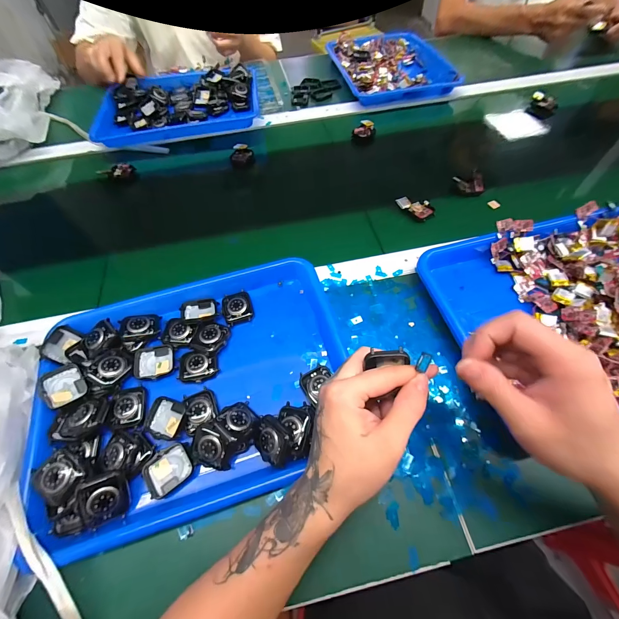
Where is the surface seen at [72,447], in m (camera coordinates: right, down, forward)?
(-0.233, 0.136, 0.284)

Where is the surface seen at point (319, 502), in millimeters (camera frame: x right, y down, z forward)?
(7, 134, 202)

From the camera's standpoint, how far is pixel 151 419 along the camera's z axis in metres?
0.310

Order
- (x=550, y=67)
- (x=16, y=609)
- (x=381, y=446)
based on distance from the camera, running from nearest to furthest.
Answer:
(x=381, y=446) → (x=16, y=609) → (x=550, y=67)

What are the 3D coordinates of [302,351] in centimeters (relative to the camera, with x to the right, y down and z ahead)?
(-0.8, 5.0, 35.1)

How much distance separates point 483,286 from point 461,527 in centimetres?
27.3

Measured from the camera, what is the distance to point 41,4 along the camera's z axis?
1681 mm

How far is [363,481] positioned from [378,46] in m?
0.962

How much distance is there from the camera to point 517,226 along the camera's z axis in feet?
1.254

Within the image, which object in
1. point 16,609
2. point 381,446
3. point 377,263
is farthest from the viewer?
point 377,263

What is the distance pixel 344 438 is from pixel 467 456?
17.1 cm

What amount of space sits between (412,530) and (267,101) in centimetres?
80.3

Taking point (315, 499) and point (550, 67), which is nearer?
point (315, 499)

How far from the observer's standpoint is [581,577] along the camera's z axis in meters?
0.705

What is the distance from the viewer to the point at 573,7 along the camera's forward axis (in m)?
0.637

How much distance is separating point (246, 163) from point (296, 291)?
308 millimetres

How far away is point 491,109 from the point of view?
1.048 m

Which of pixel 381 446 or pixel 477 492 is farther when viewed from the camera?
pixel 477 492

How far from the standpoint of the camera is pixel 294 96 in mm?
652

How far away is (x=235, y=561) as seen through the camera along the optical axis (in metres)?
0.207

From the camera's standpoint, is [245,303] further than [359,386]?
Yes

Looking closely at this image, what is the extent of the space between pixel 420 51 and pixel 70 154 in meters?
0.854

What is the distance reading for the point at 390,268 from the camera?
0.409 meters
